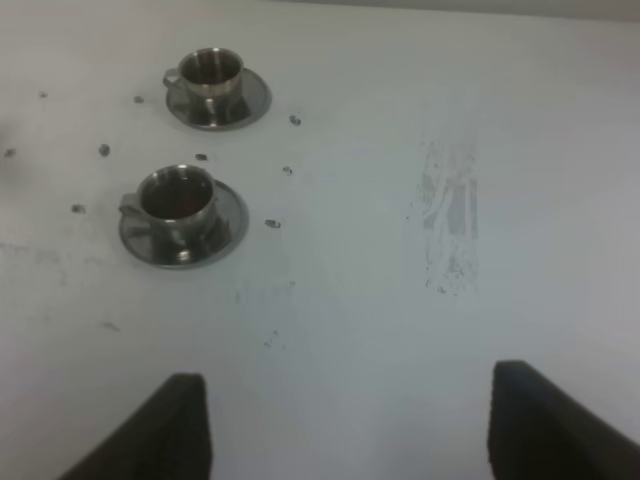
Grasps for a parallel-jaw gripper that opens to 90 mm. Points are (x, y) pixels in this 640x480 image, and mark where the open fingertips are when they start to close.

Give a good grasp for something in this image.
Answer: [[116, 241], [228, 245]]

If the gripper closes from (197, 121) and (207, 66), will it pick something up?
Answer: Yes

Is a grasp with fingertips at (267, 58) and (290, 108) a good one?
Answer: No

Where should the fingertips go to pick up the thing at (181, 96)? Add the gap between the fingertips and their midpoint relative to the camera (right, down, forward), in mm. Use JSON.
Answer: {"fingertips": [[167, 102], [261, 84]], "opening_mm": 89, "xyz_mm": [-96, -140, 564]}

